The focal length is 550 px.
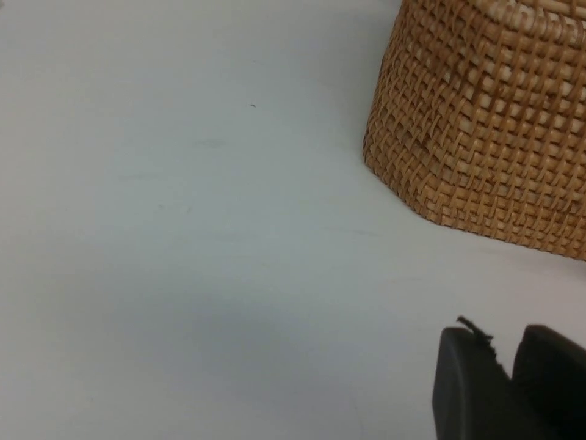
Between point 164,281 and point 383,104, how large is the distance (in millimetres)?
163

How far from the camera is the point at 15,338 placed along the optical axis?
0.716 feet

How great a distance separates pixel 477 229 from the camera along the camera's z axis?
0.311 meters

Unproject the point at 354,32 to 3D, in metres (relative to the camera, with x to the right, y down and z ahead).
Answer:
(0.052, -0.158, 0.471)

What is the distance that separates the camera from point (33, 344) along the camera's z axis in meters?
0.217

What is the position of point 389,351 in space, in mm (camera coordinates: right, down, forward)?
(43, 59, 247)

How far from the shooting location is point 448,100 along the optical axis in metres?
0.274

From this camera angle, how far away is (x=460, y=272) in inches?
11.47

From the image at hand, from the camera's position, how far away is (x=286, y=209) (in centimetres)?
30.1

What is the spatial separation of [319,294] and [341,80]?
0.204m

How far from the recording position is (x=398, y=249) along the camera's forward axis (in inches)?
11.63

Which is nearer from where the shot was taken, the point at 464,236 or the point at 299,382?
the point at 299,382

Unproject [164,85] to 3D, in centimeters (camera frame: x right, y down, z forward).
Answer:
(-8.5, -8.9, 36.4)

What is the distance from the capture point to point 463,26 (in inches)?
10.02

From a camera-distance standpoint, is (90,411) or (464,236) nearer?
(90,411)

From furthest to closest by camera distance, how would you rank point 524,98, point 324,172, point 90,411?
point 324,172 > point 524,98 > point 90,411

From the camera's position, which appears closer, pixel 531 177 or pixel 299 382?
pixel 299 382

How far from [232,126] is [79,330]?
6.56 inches

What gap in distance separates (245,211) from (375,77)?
18.8 cm

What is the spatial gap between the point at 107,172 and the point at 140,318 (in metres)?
0.097

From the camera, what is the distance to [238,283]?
0.259 m

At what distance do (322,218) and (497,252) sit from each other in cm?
9.8

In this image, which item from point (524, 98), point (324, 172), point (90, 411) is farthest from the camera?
point (324, 172)
